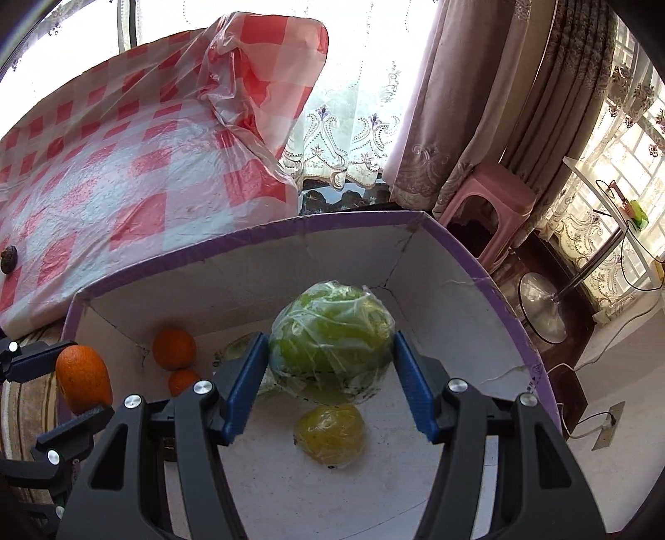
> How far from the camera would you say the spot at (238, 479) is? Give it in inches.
around 6.2 inches
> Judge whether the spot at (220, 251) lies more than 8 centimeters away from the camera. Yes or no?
yes
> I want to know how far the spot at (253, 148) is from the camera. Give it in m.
around 0.240 meters
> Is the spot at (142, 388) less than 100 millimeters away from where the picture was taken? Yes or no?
no
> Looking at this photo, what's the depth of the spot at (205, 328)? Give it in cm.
around 22.7 centimeters
